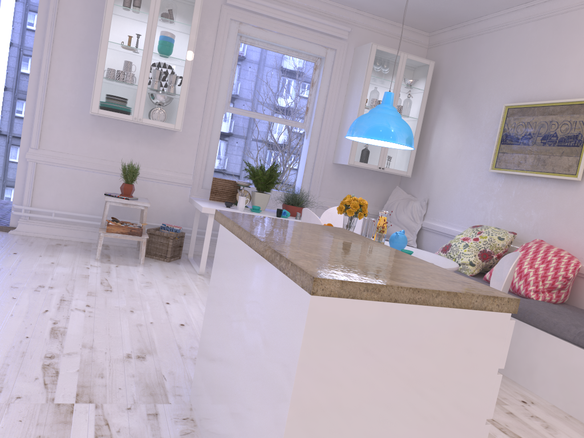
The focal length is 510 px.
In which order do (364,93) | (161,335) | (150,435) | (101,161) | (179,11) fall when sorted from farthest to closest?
(364,93) > (101,161) > (179,11) > (161,335) > (150,435)

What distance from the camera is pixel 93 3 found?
15.6 feet

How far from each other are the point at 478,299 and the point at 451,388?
26cm

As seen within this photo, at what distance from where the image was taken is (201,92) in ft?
17.1

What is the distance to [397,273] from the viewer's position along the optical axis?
4.88 feet

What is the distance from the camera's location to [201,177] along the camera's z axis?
5347mm

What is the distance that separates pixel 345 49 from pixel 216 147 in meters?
1.83

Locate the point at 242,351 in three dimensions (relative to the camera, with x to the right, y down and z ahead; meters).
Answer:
(-0.16, 0.43, 1.65)

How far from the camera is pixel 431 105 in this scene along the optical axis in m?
5.81

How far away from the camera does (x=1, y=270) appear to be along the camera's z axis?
141 inches

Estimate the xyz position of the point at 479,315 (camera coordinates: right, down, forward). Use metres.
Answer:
(0.52, 0.27, 1.41)

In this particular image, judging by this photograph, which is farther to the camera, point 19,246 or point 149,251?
point 149,251

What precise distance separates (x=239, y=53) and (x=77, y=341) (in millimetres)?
3739

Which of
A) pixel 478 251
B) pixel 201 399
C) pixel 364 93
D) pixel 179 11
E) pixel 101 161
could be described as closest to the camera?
pixel 201 399

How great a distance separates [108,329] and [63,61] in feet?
9.91

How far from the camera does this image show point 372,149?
555cm

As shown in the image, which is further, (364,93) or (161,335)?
(364,93)

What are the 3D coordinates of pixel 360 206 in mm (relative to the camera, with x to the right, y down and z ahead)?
(526, -94, 3873)

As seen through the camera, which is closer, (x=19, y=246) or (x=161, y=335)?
(x=161, y=335)

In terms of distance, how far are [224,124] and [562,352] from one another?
22.2 ft

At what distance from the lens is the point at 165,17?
4608mm

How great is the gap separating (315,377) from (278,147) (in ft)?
20.8

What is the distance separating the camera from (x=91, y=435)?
6.06ft
